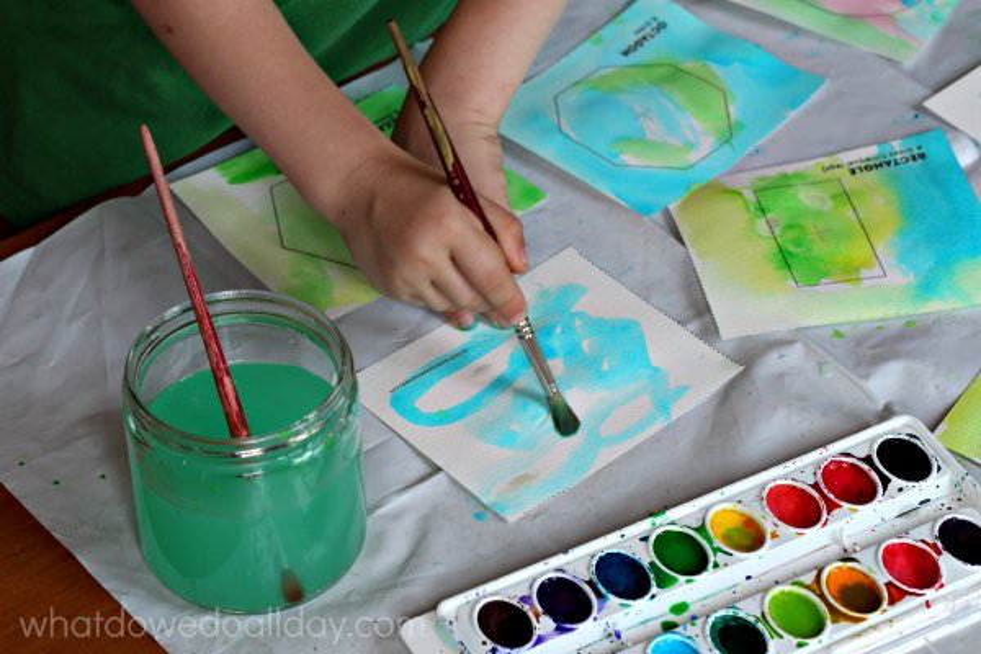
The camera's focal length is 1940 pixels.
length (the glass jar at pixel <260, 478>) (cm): 10.5
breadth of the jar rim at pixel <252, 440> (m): 0.072
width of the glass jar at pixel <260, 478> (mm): 75
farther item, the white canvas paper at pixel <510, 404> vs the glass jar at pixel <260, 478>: white canvas paper
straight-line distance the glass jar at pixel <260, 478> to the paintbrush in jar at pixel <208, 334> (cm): 4.8
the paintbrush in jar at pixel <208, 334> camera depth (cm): 60.2
